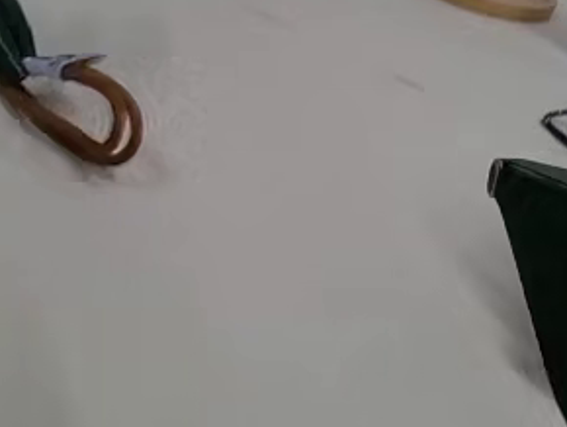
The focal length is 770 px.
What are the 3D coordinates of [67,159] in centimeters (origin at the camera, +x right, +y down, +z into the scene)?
(-8.4, -2.1, 29.4)

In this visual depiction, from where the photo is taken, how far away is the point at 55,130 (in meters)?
0.294

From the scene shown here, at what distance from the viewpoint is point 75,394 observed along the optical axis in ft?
0.674

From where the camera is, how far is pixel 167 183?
29.8 centimetres

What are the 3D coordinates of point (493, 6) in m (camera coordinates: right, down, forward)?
(0.161, -0.160, 0.603)

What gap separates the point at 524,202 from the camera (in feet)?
0.328

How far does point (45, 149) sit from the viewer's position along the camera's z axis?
295mm

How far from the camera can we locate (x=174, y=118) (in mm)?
339

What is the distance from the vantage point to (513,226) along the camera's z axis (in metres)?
0.104

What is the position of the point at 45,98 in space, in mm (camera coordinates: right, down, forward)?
(-101, -48, 316)

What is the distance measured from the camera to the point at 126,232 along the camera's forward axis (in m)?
0.267

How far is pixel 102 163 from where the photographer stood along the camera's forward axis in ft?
0.957
